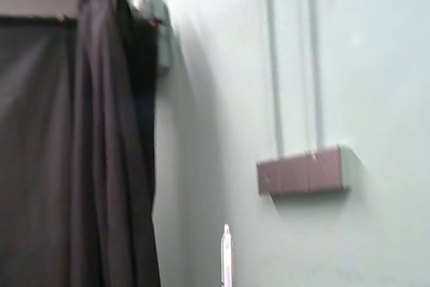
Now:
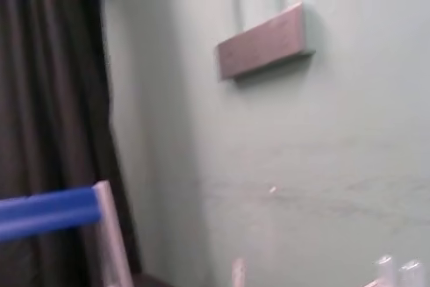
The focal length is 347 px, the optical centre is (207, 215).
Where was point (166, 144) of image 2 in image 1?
[202, 239]
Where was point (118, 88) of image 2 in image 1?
[161, 179]
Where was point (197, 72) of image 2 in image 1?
[237, 181]
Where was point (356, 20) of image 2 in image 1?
[393, 168]
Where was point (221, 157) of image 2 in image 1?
[255, 264]
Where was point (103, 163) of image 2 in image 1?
[141, 261]
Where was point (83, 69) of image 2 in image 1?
[133, 174]
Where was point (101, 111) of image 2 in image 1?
[144, 212]
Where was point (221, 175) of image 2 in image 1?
[254, 281]
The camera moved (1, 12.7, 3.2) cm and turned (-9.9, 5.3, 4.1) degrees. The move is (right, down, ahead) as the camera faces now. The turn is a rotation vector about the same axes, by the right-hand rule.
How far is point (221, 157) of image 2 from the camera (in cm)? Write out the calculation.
In image 1: (255, 264)
Lens distortion: small
With the camera's turn undone = (255, 264) rotated by (9.9, -5.3, -4.1) degrees = (223, 201)
Parallax in y = 201 − 157 = 44 px
Pixels from centre = 201 − 215 = -14 px
Depth = (focal length × move down − pixels from centre × move ahead) / parallax = (347 × 12.7 − (-14) × 3.2) / 44 = (4406.9 − (-44.8)) / 44 = 4451.7 / 44 = 101.2 cm
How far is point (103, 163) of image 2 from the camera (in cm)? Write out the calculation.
In image 1: (141, 261)
Lens distortion: small
With the camera's turn undone = (141, 261) rotated by (9.9, -5.3, -4.1) degrees = (109, 207)
Parallax in y = 207 − 163 = 44 px
Pixels from centre = 207 − 215 = -8 px
Depth = (focal length × move down − pixels from centre × move ahead) / parallax = (347 × 12.7 − (-8) × 3.2) / 44 = (4406.9 − (-25.6)) / 44 = 4432.5 / 44 = 100.7 cm
